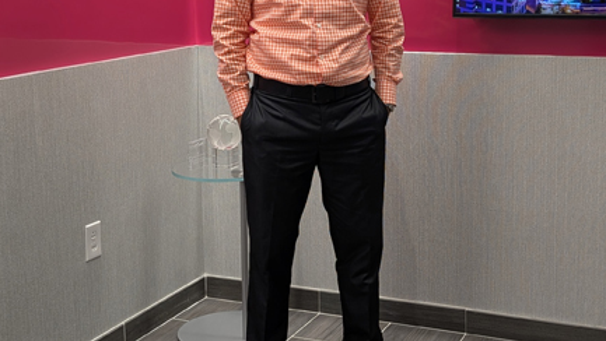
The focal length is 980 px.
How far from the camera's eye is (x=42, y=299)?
324cm

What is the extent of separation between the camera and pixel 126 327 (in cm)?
366

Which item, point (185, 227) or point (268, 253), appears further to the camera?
point (185, 227)

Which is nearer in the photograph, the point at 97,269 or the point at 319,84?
the point at 319,84

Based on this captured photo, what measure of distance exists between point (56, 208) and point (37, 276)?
222mm

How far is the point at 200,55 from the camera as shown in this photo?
3.95 metres

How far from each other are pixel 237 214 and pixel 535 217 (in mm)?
1218

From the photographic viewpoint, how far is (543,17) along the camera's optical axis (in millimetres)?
3273

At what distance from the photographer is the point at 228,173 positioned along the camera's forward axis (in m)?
3.44

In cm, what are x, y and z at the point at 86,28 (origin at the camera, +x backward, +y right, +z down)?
(-334, -73, -48)

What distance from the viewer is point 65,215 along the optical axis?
3299 millimetres

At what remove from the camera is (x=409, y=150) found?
3656mm

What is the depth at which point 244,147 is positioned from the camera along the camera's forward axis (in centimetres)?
306

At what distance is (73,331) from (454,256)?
1.38 m

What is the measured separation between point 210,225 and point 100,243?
0.69 meters

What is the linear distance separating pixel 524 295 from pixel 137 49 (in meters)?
1.68

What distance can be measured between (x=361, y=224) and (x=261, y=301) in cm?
40

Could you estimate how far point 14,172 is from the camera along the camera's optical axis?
305cm

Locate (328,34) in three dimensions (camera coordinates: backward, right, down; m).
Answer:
(-2.93, 0.08, -0.41)

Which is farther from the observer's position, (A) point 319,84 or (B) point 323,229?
(B) point 323,229

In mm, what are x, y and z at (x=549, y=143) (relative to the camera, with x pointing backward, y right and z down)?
(-3418, 868, -95)
